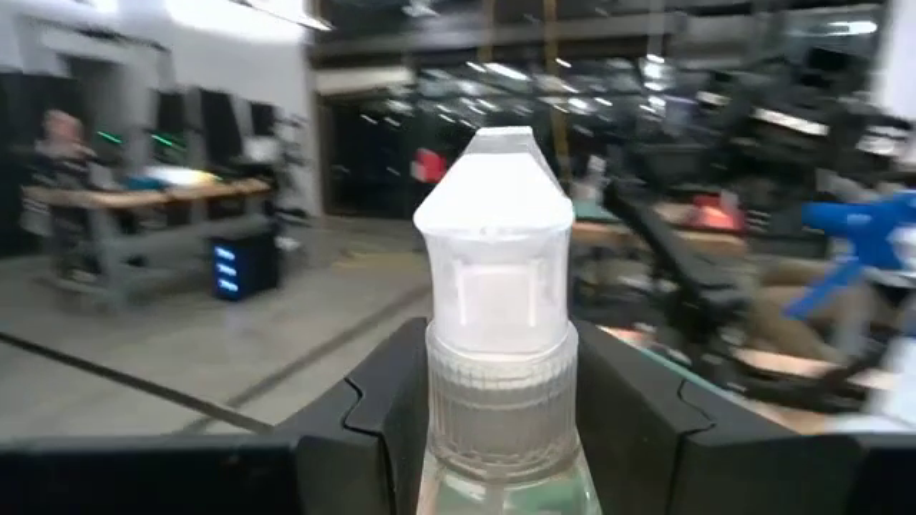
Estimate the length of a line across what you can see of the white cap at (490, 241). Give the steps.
Real span: about 2.5 cm
Opposite edges: (427, 241), (567, 241)
Apparent span = 567 - 427 = 140 px
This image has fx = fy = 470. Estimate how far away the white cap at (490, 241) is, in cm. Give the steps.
Distance from the camera = focal length * real span / apparent span = 470 * 2.5 / 140 = 8.4 cm
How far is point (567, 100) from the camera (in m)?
4.59
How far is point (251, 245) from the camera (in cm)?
340.8
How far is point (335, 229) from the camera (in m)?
5.58
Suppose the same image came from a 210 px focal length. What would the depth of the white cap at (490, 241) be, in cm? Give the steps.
Distance from the camera = focal length * real span / apparent span = 210 * 2.5 / 140 = 3.8 cm
